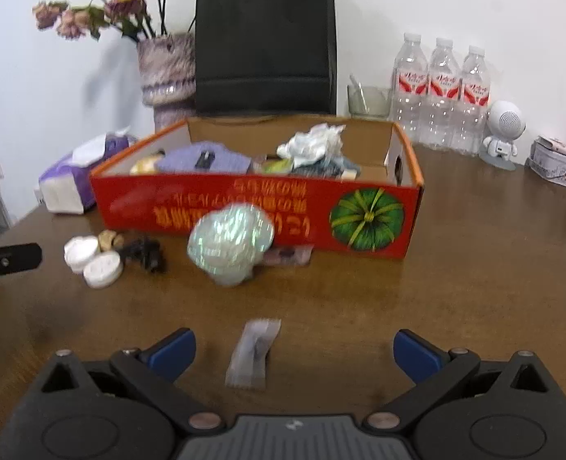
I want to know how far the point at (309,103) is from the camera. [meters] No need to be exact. 0.50 meters.
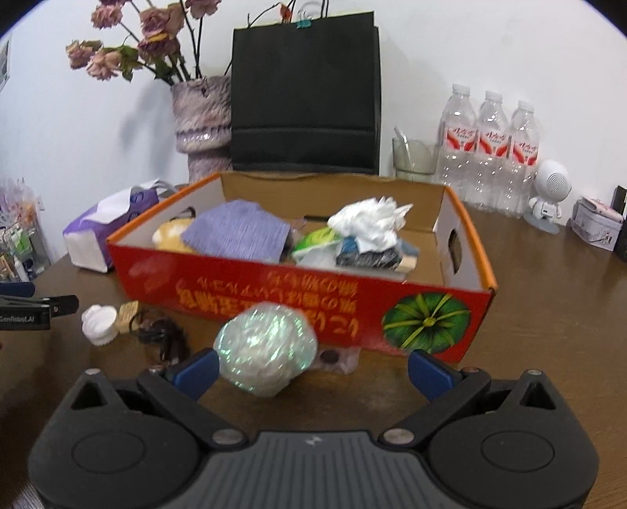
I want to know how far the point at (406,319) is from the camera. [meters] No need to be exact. 0.18 meters.
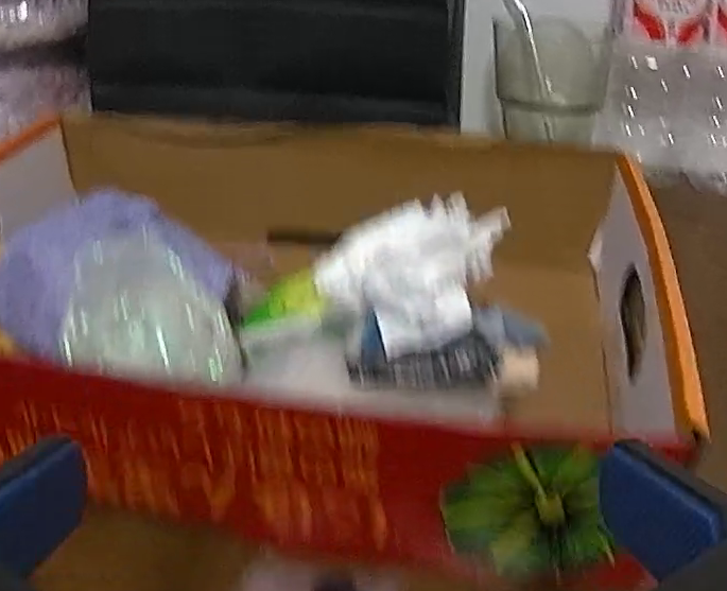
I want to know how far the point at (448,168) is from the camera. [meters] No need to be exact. 0.41 meters.
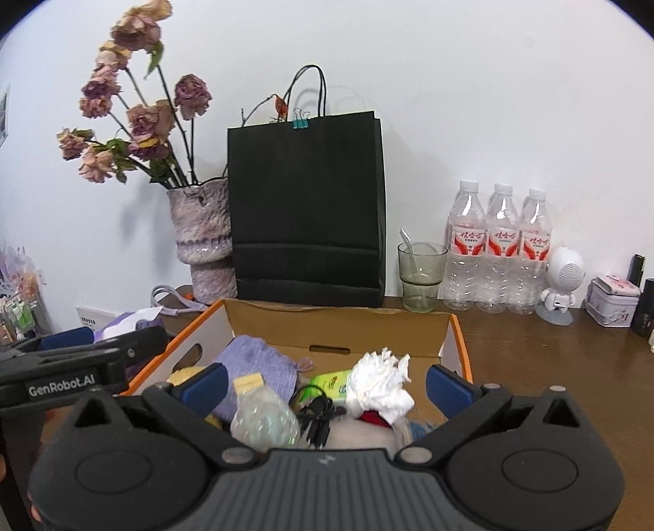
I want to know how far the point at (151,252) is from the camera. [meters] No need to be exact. 0.73 meters.
